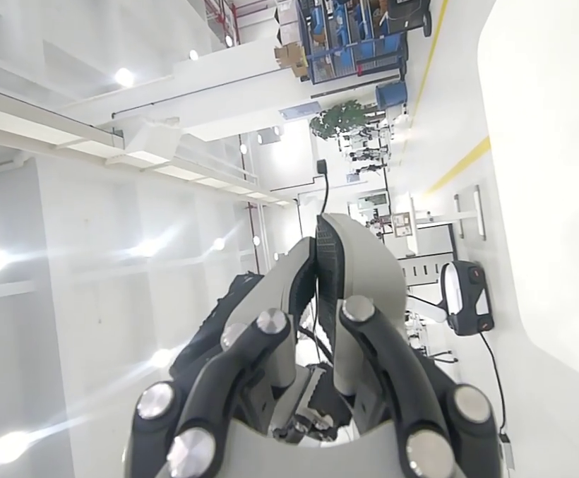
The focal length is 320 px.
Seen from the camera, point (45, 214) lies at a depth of 4.17 meters.
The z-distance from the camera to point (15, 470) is 3.62 meters.
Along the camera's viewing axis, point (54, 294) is 4.08 meters out.
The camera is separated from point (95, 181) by 4.80 meters.
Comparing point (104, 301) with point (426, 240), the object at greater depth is point (104, 301).
